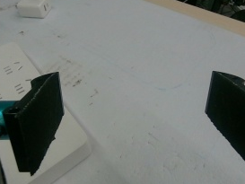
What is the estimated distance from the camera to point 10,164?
0.174 m

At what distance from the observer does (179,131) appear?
22.8cm

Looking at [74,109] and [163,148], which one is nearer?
[163,148]

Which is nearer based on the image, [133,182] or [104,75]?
[133,182]

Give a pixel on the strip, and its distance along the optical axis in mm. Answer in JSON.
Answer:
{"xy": [1, 81], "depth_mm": 242}

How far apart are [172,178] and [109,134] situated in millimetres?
81

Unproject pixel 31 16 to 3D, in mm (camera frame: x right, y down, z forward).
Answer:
(-186, -155, 396)

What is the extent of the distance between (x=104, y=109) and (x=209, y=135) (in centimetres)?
12.8

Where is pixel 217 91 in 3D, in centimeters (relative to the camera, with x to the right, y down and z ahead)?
(5.0, 0.0, 10.3)

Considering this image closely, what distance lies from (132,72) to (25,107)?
0.740 feet

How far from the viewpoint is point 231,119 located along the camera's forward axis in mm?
93

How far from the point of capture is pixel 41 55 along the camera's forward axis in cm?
31.9

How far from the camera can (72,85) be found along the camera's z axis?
0.276 m

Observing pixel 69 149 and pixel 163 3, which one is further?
pixel 163 3

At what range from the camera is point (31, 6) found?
378 mm

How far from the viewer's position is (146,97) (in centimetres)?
26.1

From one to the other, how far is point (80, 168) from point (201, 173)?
12.4 centimetres

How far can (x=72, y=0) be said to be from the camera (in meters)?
0.444
